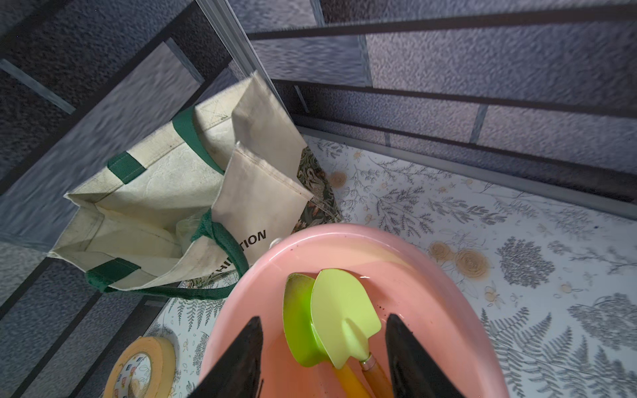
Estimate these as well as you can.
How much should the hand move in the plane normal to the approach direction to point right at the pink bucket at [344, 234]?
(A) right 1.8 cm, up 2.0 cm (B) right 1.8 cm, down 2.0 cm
B
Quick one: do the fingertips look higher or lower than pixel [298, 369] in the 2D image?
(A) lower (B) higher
B
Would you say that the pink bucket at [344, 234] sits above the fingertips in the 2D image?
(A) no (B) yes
B
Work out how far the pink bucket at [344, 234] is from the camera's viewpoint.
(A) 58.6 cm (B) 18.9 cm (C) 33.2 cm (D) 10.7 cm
B
